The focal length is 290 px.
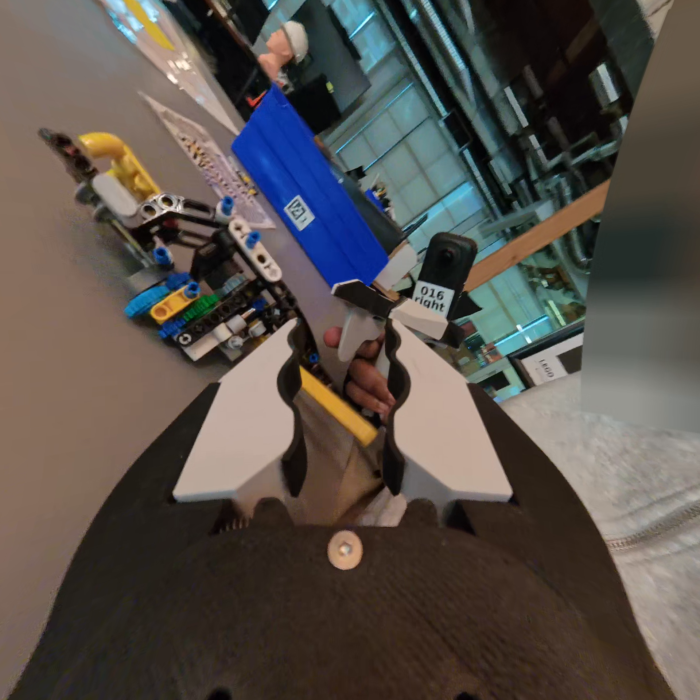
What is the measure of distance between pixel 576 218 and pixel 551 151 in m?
1.999

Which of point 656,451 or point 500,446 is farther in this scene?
point 656,451

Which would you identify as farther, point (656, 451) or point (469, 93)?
point (469, 93)

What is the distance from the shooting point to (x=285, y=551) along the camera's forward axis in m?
0.050

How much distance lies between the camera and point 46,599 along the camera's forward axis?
7.9 centimetres

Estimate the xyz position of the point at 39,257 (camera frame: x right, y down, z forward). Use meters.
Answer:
(-0.131, -0.039, 0.124)

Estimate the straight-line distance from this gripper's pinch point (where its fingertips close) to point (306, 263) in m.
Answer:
0.316

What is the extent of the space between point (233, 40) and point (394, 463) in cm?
293.8

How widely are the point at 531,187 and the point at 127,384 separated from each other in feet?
18.957

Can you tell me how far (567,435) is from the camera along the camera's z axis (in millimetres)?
247

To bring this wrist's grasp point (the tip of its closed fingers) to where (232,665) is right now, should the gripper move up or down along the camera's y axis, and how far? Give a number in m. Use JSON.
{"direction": "down", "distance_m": 0.056}

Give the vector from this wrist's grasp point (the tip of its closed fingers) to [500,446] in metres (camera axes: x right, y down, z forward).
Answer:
(0.038, 0.038, -0.079)

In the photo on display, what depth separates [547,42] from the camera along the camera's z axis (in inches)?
120.17

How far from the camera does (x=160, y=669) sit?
0.126 feet

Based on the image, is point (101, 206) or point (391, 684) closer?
point (391, 684)

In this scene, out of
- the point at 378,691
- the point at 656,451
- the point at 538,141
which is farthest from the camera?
the point at 538,141

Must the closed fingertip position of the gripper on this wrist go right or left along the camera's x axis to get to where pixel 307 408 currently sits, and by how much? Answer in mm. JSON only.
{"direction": "left", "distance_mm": 34}

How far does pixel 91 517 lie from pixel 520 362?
78.2cm

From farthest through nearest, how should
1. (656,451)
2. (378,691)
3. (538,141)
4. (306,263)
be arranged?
1. (538,141)
2. (306,263)
3. (656,451)
4. (378,691)

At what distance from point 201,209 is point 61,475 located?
0.114 meters

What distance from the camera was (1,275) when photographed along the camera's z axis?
0.109 metres

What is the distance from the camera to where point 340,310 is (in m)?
0.457

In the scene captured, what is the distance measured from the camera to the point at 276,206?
1.471ft

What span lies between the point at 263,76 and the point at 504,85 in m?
3.190

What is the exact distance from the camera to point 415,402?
0.086 metres

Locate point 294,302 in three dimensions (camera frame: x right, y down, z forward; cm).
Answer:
(-3.2, -2.7, 16.7)

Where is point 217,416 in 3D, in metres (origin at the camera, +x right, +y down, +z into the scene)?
(-0.036, 0.018, 0.081)
